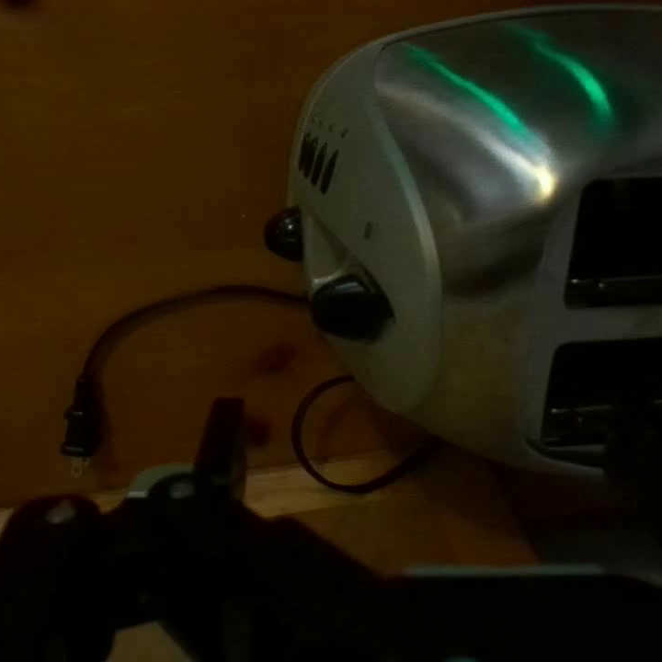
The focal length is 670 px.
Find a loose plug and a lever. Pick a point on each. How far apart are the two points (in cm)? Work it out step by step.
Loose plug: at (82, 429), depth ≈ 38.6 cm
Lever: at (352, 305), depth ≈ 21.3 cm
Gap across the image ≈ 15.5 cm
Depth gap = 38.6 - 21.3 = 17.3 cm
Straight-line distance = √(gap across the image² + depth gap²) = √(15.5² + 17.3²) = 23.2 cm
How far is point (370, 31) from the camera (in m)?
0.323
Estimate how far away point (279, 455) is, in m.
0.433
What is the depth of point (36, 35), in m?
0.307
